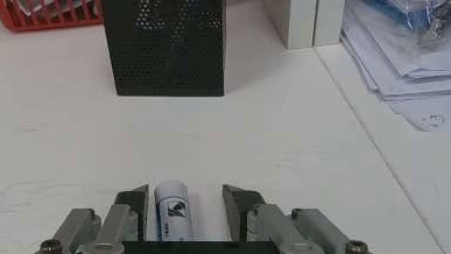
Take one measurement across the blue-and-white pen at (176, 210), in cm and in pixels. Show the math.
Real size ≈ 1.5 cm
Edges: (156, 212), (189, 209)
Size in the image = sqrt((189 - 156)^2 + (212 - 209)^2) = 33 px
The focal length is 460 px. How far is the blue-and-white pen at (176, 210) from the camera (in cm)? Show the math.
Distance = focal length * real size / size in the image = 460 * 1.5 / 33 = 20.9 cm
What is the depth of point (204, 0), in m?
0.26
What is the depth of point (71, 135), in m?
0.28
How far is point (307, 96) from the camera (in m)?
0.29
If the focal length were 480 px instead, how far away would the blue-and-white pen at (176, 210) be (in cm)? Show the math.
Distance = focal length * real size / size in the image = 480 * 1.5 / 33 = 21.8 cm
